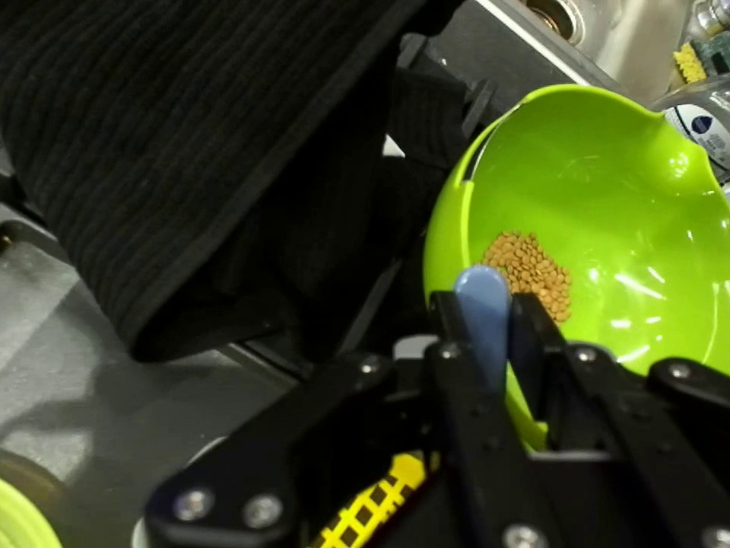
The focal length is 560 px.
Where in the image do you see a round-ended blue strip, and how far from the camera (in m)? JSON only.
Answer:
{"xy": [484, 296], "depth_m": 0.158}

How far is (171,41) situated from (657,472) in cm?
20.2

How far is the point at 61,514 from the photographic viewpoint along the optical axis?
236 millimetres

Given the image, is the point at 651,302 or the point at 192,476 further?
the point at 651,302

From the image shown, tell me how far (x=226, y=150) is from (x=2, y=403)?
146 millimetres

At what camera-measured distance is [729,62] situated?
2.128 feet

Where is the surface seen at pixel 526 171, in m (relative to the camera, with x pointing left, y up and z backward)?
(-0.091, 0.058, -0.311)

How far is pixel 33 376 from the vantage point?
0.246 m

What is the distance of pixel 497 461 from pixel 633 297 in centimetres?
28.4

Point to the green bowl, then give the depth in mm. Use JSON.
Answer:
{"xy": [601, 163], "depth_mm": 316}

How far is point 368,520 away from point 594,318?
0.185m

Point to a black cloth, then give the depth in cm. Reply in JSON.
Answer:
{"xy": [206, 153], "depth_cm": 20.6}

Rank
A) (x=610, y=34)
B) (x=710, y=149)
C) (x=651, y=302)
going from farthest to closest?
(x=610, y=34), (x=710, y=149), (x=651, y=302)

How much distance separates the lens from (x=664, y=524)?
7.2 centimetres

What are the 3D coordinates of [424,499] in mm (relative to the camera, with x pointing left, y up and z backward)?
(-9, -35, -86)

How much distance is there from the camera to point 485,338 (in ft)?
0.515

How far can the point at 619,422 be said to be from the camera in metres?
0.093

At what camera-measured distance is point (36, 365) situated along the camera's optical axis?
24.8 centimetres

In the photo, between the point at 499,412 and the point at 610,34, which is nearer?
the point at 499,412

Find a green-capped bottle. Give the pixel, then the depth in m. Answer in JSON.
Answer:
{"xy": [715, 125], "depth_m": 0.426}

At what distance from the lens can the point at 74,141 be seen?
0.709 feet
